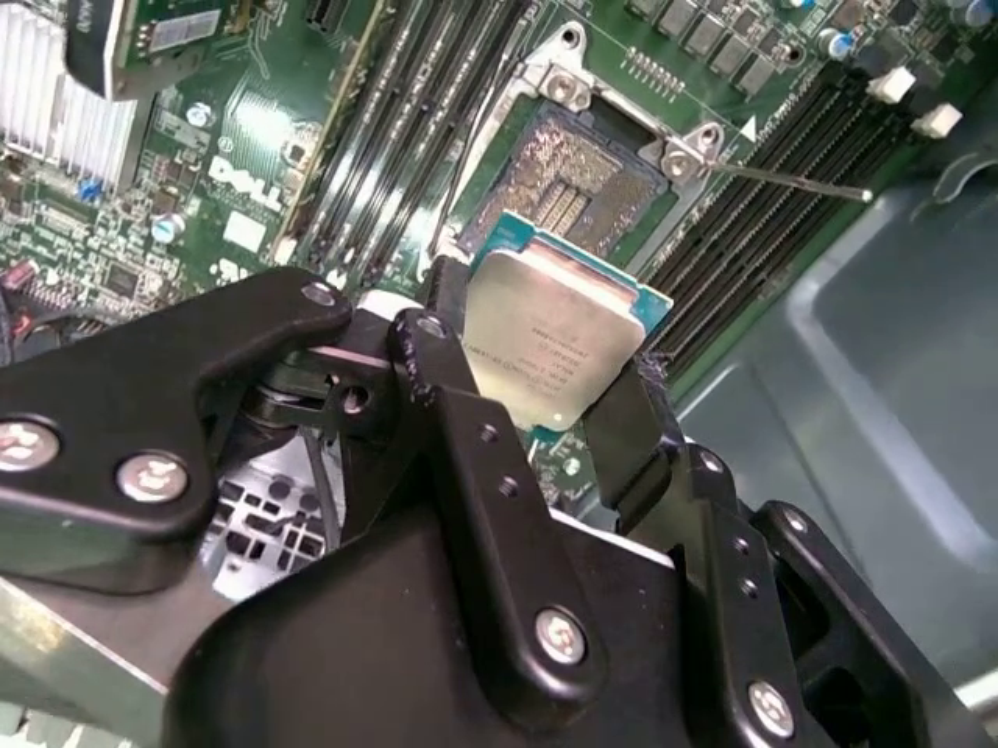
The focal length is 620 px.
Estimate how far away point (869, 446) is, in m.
0.174
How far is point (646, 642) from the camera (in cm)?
7.7
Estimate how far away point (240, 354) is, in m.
0.082
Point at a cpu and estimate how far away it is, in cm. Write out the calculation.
Position in the image: (549, 320)
Endpoints: (466, 288), (617, 375)
Apparent span = √((617 − 466)² + (375 − 288)²) = 174 px
Actual span ≈ 4.3 cm
Depth = focal length × actual span / apparent span = 620 × 4.3 / 174 = 15.3 cm
